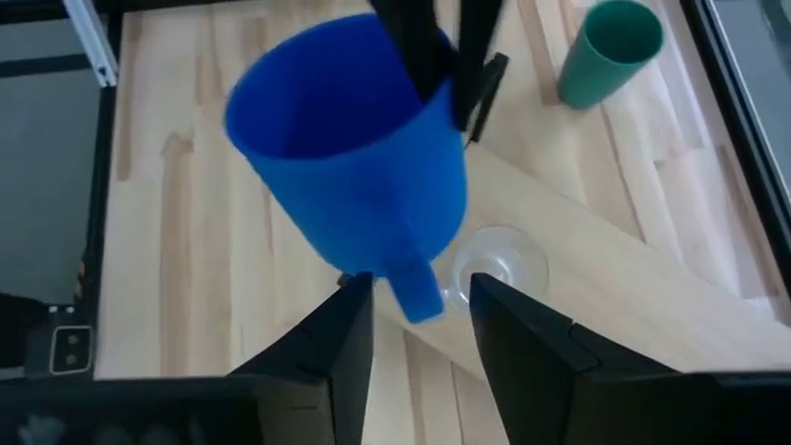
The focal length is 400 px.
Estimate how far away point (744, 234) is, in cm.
43.4
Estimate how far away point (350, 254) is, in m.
0.152
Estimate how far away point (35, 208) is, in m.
1.332
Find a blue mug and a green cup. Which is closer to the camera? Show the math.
Blue mug: at (350, 181), depth ≈ 12.4 cm
Green cup: at (619, 38), depth ≈ 42.1 cm
Depths: 12.4 < 42.1
Answer: blue mug
